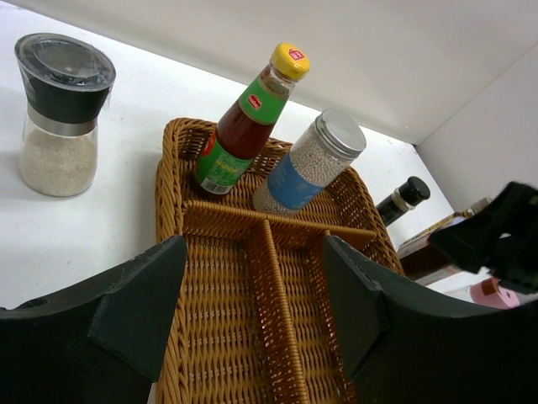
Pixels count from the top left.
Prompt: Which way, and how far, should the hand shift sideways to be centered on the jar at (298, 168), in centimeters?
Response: The sideways correction needed to align the end effector with the jar at (298, 168) is 4.3 centimeters right.

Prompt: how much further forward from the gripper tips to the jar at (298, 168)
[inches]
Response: In the gripper's forward direction, the gap from the tips to the jar at (298, 168) measures 6.7 inches.

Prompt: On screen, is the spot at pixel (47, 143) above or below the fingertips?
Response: The spot at pixel (47, 143) appears above the fingertips in the photo.

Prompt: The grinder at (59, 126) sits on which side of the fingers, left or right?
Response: Relative to the end effector, the grinder at (59, 126) falls on the left.

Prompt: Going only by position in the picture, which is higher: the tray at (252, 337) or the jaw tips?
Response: The jaw tips are higher in the picture.

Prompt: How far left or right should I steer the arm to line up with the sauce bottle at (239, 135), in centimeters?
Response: The arm's lateral step to align the jaws with the sauce bottle at (239, 135) is 1.7 centimeters left.

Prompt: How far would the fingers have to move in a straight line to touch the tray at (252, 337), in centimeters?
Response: Measured at the fingertips, my distance to the tray at (252, 337) is 19.8 centimeters.

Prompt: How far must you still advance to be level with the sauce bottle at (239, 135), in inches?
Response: Moving straight along its axis, the tool tip reaches the level of the sauce bottle at (239, 135) after 6.7 inches.

